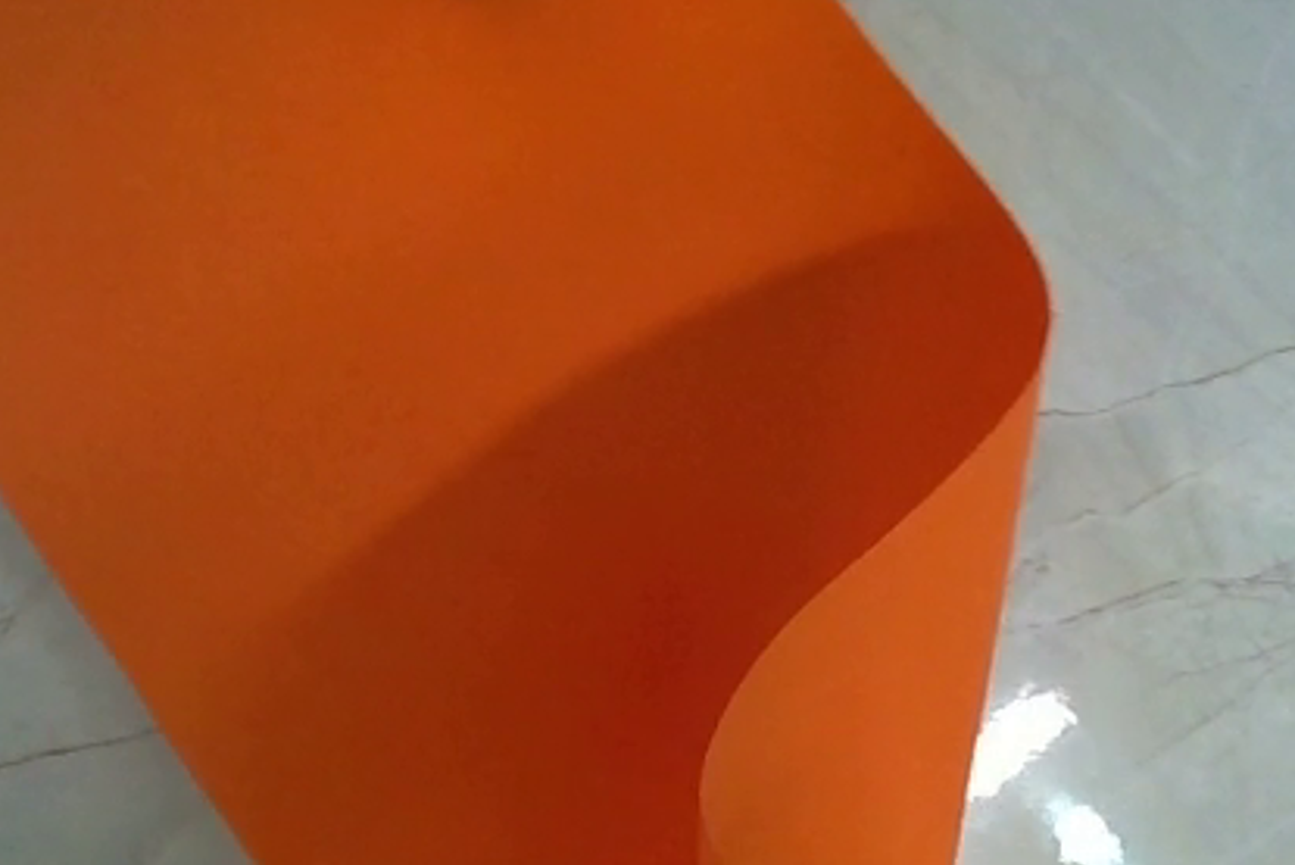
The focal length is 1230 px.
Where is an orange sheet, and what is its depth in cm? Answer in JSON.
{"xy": [497, 385], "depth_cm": 12.1}
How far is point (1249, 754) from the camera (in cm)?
15.0
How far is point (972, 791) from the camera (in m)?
0.138
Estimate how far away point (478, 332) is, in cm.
12.1
